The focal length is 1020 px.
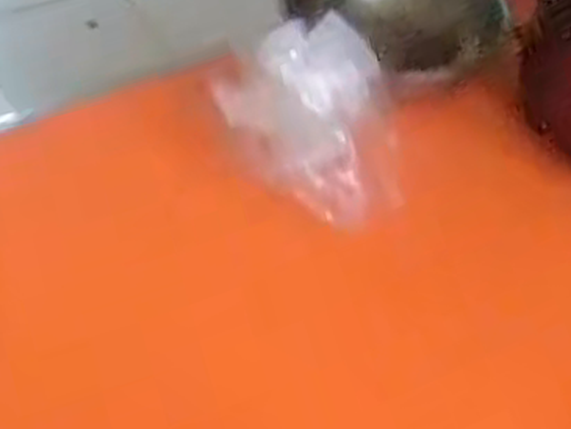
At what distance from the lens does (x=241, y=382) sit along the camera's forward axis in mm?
805

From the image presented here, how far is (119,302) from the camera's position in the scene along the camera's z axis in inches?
32.64

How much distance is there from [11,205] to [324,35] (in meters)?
0.29

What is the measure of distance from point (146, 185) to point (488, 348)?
0.30m

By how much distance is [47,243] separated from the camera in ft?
2.72

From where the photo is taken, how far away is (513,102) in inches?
33.70

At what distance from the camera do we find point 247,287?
2.639 feet

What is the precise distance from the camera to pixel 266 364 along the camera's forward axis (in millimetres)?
797

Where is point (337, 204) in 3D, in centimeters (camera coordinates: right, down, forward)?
(3.8, -0.7, 75.1)

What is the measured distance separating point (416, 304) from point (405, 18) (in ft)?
0.92

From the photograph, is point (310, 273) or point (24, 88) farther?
point (24, 88)

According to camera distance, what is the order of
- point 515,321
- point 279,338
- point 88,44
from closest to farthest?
point 515,321 → point 279,338 → point 88,44

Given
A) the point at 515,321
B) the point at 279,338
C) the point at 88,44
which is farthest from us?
the point at 88,44

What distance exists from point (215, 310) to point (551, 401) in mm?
270

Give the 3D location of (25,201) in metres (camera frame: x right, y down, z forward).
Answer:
(-0.211, -0.011, 0.829)

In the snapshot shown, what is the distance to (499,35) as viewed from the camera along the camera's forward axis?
873 millimetres

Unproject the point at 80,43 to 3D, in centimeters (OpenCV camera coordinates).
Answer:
(-52.0, -43.4, 259.9)

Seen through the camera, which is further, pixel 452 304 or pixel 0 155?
pixel 0 155

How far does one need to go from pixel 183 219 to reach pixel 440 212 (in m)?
0.20

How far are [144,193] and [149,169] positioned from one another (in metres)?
0.02

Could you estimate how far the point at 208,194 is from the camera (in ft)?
2.67

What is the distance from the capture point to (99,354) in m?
0.83

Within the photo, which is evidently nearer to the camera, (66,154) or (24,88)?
(66,154)
